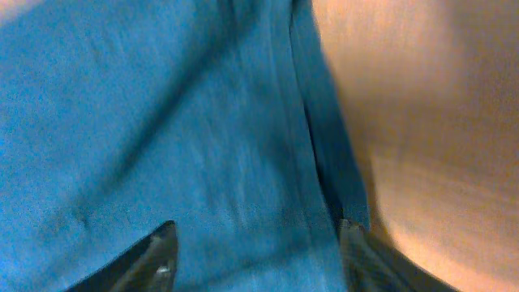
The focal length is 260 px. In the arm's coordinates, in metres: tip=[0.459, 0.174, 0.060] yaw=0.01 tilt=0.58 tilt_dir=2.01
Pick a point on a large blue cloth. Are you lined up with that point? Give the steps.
Large blue cloth: at (172, 124)
Going straight down, the gripper lands at: (287, 212)
Offset right in the picture ≈ -0.081 m
Offset up in the picture ≈ 0.058 m
Picture right, in the arm's axes = (cos(yaw), sin(yaw)) = (cos(0.01), sin(0.01)) = (1.000, 0.010)
Picture up, in the arm's axes = (-sin(yaw), cos(yaw)) = (-0.010, 1.000)
Move = offset right × picture right + offset up × picture up = -0.081 × (1.000, 0.010) + 0.058 × (-0.010, 1.000) = (-0.082, 0.057) m
Goal = tip + move = (0.459, 0.174) + (-0.082, 0.057) = (0.377, 0.231) m
Length of the move = √((-0.082)² + 0.057²) = 0.100 m
Lined up (within 0.02 m)? 0.100 ≥ 0.02, so no
